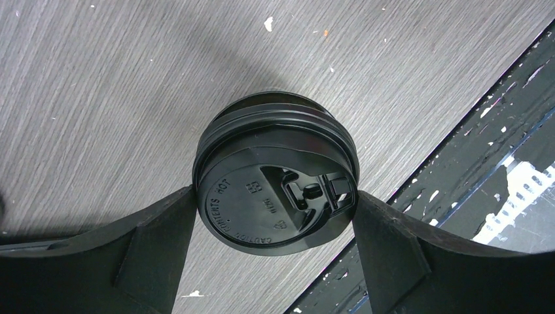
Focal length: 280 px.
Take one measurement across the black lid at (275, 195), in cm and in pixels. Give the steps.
Actual size ≈ 8.5 cm
Endpoints: (275, 92), (275, 254)
Apparent size = 254 - 92 = 162 px
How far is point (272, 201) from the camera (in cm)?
13.3
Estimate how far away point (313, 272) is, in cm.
30.8
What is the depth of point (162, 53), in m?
0.222
